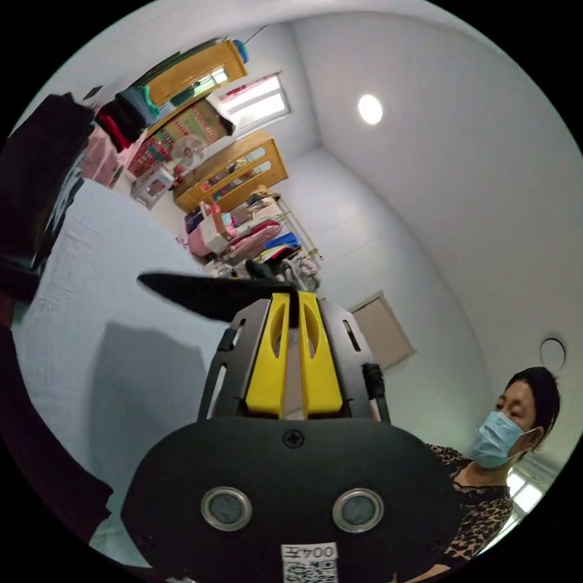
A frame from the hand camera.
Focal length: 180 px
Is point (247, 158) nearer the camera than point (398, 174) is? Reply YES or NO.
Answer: NO
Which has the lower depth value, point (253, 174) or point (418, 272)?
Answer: The closer one is point (418, 272).
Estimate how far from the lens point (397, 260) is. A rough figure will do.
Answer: Approximately 286 centimetres.
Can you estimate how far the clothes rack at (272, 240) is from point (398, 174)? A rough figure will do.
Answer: 241 centimetres
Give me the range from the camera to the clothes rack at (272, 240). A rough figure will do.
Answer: 285 centimetres from the camera.
